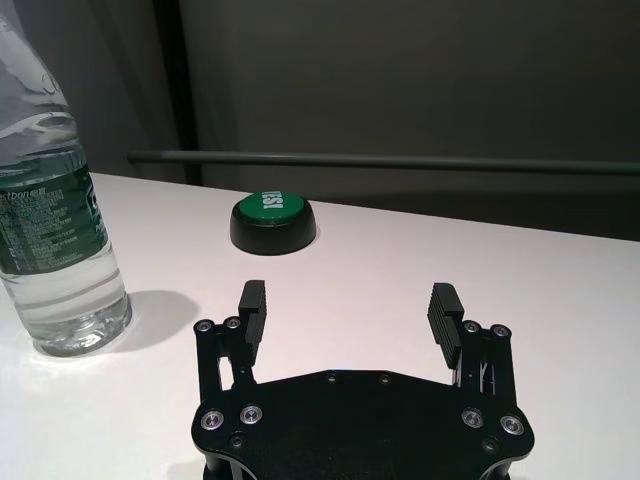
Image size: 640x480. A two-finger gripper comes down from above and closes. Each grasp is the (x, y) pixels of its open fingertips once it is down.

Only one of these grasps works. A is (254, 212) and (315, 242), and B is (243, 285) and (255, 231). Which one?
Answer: A

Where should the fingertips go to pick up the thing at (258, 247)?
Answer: [[226, 234], [321, 227]]

